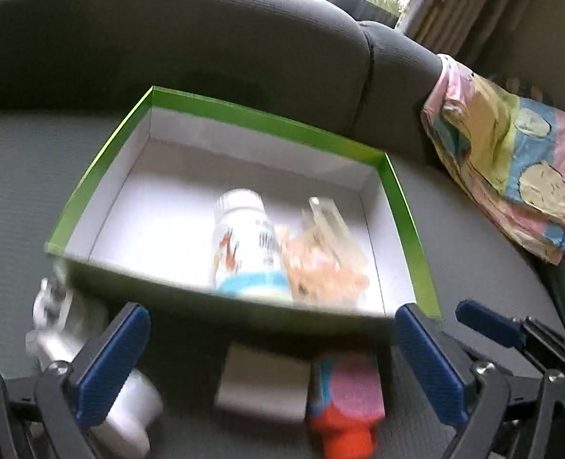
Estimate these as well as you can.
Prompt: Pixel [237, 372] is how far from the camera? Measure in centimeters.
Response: 16.9 centimeters

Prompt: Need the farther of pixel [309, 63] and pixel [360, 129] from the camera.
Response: Pixel [360, 129]

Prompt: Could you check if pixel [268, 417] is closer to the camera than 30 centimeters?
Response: Yep

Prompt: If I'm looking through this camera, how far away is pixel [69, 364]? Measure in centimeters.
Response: 6.1 centimeters

